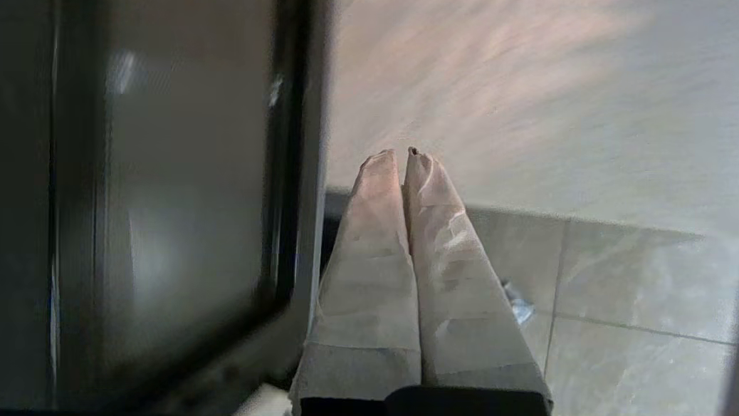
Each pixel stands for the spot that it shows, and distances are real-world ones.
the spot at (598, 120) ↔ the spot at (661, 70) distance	0.05 m
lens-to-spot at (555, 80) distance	0.33 m
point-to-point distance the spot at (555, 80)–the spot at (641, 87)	0.06 m
